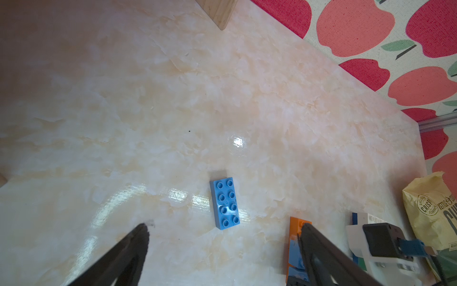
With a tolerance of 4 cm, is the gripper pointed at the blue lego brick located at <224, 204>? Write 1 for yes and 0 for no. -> 0
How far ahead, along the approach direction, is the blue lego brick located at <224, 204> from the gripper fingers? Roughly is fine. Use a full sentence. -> The approach depth from the fingertips to the blue lego brick located at <224, 204> is about 10 cm.
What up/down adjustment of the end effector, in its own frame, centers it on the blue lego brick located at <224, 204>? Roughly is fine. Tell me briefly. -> Move 9 cm down.
